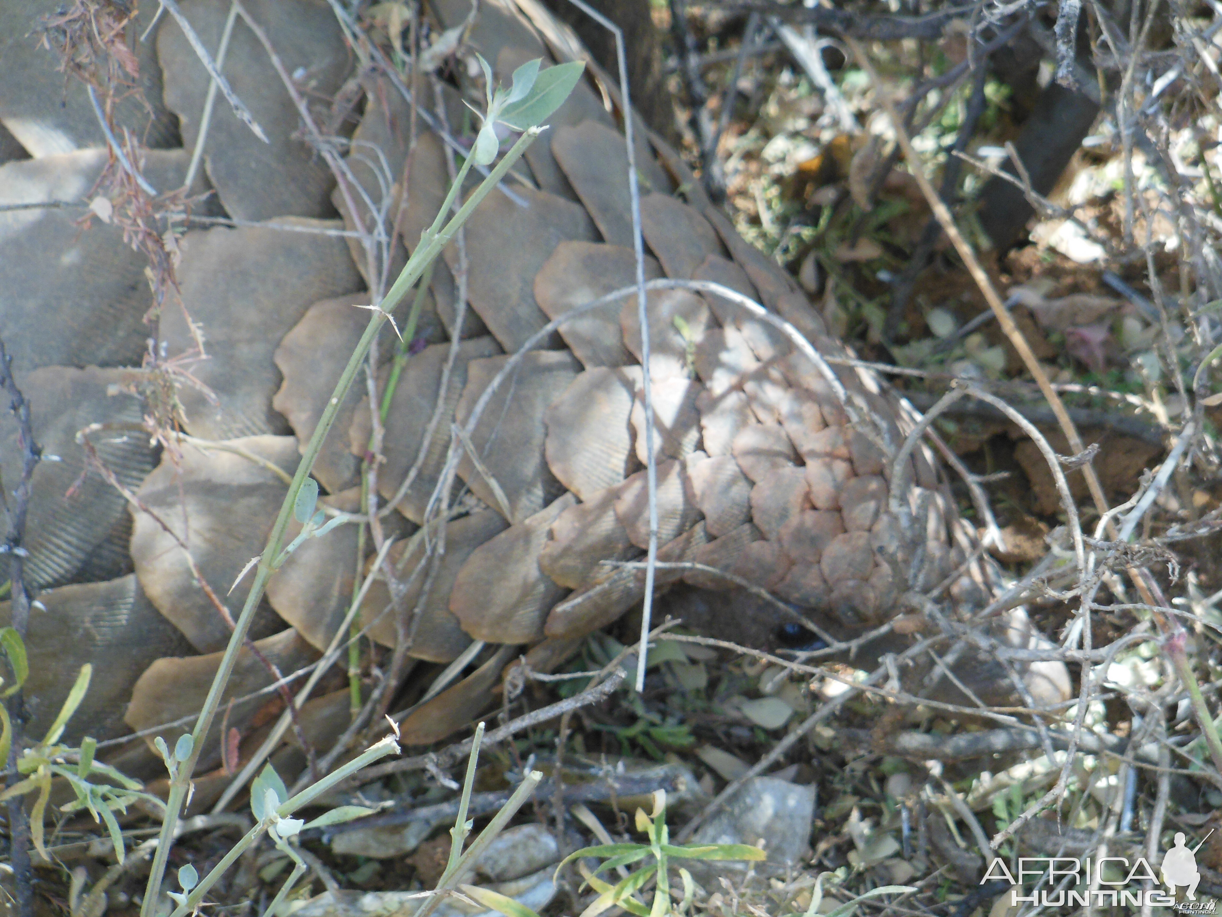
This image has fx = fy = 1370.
Question: Of the two, the small rock at column 764, row 823 and the green leaf at column 715, row 851, which is closest to the camera?
[A] the small rock [B] the green leaf
Answer: B

Question: What's the distance to the spot at column 384, row 152 from the camera position?
[A] 34.6 centimetres [B] 21.7 centimetres [C] 8.5 centimetres [D] 13.6 centimetres
Answer: A

Question: is the spot at column 535, row 486 closer than 20 centimetres to the camera
[A] Yes [B] No
Answer: B

